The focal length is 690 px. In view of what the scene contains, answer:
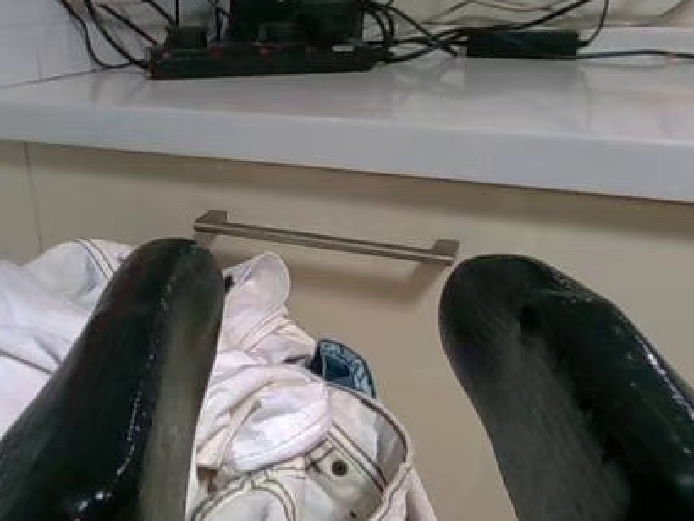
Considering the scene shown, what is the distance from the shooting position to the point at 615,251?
43.7 centimetres

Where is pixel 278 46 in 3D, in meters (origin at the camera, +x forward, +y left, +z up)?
(0.707, 0.073, 0.226)

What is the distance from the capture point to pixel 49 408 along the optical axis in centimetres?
6.1

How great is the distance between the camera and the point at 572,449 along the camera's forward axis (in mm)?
72

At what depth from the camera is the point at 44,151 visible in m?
0.551

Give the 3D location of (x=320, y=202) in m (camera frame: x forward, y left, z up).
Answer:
(0.482, 0.020, 0.041)

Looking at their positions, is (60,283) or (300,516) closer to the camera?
(300,516)

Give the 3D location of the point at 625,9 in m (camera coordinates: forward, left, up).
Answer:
(0.823, -0.324, 0.295)

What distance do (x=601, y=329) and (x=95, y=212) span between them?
0.541 metres

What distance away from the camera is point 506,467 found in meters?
0.093

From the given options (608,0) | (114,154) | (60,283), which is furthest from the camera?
(608,0)

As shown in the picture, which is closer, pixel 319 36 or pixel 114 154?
pixel 114 154

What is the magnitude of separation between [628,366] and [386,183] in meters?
0.398

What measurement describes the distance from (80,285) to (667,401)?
0.362 metres

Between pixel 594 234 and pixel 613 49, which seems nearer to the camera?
pixel 594 234

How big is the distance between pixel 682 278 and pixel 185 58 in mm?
479

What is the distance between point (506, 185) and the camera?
1.425 ft

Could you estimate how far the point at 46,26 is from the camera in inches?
25.05

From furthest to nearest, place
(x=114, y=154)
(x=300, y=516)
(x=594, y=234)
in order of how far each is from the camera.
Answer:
(x=114, y=154) → (x=594, y=234) → (x=300, y=516)

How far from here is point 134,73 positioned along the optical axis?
2.291 feet

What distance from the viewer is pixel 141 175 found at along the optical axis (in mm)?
527

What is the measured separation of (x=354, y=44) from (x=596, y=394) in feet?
2.305

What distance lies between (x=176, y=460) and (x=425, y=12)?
2.869 feet
